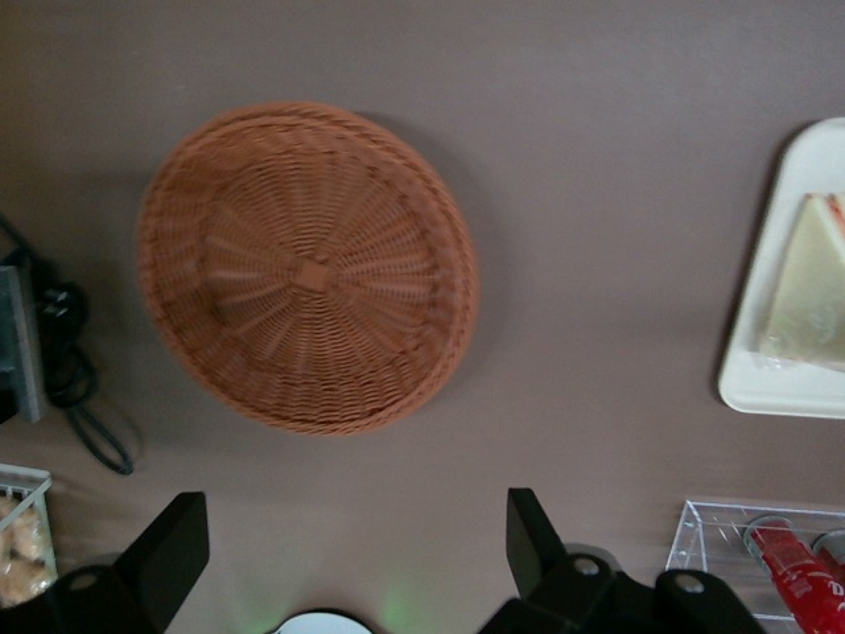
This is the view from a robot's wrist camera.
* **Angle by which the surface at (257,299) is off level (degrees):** 2
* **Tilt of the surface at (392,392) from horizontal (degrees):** 58
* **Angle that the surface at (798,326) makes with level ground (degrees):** 29
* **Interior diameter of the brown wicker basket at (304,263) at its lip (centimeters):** 27
